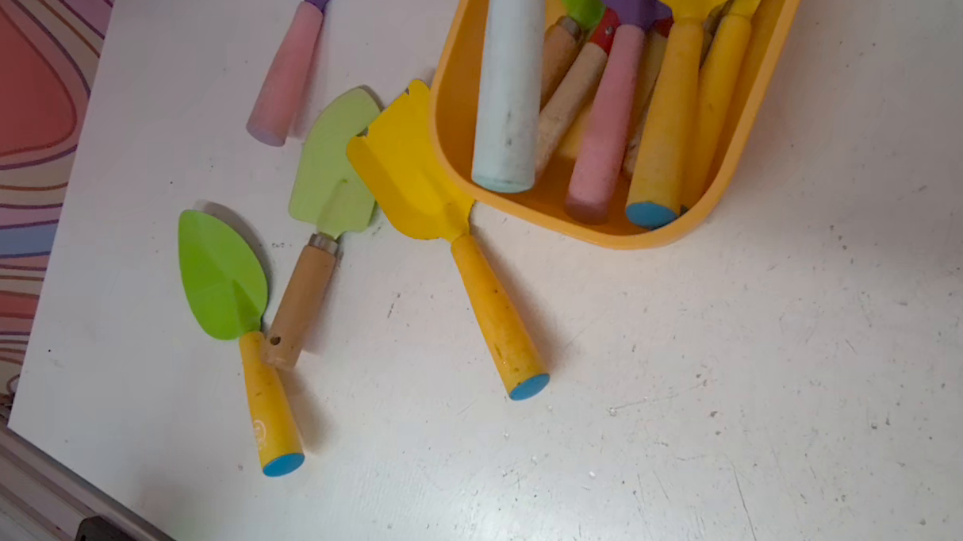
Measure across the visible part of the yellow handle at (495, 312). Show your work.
Real span ≈ 10.8 cm
Endpoints: (460, 236), (533, 395)
Apparent span = √((533 - 460)² + (395 - 236)²) = 175 px
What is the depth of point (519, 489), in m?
0.325
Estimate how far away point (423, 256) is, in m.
0.361
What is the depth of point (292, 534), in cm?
37.9
